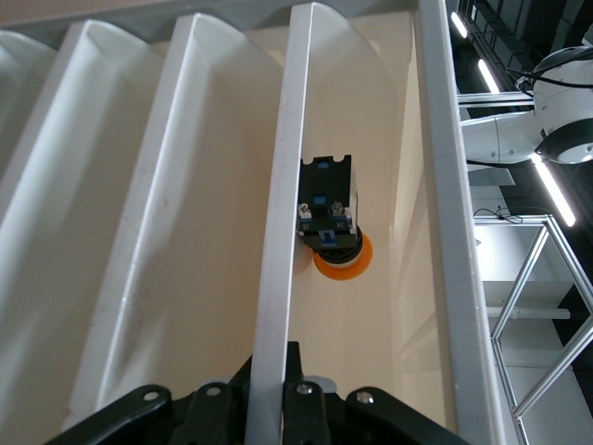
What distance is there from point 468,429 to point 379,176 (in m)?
0.219

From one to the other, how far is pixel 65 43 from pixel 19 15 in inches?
3.94

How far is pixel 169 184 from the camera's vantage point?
0.178 metres

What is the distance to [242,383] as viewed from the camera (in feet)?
0.406

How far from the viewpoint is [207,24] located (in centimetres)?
20.7

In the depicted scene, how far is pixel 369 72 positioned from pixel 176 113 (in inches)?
4.76

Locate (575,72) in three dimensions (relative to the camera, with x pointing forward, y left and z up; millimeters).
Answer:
(532, -413, 230)

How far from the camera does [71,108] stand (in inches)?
7.96

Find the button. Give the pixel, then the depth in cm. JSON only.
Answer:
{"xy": [335, 242], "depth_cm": 19.3}

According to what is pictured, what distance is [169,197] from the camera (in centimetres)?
17.8

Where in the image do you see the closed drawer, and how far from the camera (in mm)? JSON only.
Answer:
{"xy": [278, 240], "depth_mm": 139}

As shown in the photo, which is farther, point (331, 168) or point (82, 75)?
point (82, 75)

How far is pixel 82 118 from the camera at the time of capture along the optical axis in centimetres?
20.9

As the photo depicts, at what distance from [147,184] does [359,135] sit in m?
0.159

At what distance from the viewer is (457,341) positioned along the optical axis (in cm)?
11.3

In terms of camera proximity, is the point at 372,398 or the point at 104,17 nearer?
the point at 372,398

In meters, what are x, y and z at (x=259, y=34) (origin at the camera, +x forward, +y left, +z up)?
(0.219, 0.024, 0.117)

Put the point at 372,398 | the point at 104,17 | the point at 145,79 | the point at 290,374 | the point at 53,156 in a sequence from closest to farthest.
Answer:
the point at 372,398, the point at 290,374, the point at 53,156, the point at 104,17, the point at 145,79

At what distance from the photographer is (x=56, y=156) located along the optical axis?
19.3 centimetres
